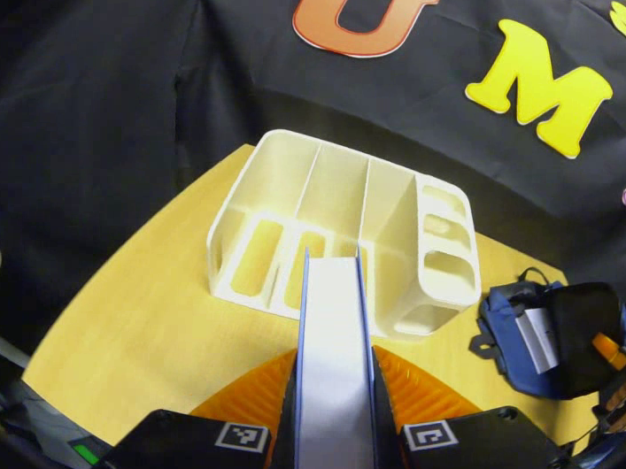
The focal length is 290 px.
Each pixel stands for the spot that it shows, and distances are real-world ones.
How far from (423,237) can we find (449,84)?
42.5 centimetres

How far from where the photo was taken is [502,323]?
41.6 centimetres

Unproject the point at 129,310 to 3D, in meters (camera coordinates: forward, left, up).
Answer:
(0.309, 0.251, -0.114)

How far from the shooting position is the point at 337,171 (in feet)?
1.400

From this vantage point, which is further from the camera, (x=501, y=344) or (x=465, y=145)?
(x=465, y=145)

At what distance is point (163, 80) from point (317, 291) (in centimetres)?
73.5

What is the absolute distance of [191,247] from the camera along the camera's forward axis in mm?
420

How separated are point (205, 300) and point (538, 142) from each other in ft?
2.536

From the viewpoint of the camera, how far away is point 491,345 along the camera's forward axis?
389 mm

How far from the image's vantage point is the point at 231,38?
1.627ft

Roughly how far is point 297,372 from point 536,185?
73.6cm

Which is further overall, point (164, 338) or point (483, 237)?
point (483, 237)

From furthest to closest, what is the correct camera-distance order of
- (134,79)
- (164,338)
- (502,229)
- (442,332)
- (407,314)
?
1. (502,229)
2. (134,79)
3. (442,332)
4. (407,314)
5. (164,338)

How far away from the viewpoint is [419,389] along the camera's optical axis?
9.1 centimetres

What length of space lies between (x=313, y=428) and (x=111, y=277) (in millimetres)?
392

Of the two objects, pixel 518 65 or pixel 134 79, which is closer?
pixel 518 65

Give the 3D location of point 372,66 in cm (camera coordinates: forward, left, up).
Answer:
(50.0, -12.2, 41.7)

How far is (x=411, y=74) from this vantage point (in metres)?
0.490

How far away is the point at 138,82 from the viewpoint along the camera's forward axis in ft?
1.602

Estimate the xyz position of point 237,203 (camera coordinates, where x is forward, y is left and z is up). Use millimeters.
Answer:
(360, 100, 46)

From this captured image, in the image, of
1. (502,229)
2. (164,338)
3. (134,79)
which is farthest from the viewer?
(502,229)

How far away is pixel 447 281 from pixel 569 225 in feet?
1.955

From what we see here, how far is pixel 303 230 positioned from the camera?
1.621 ft
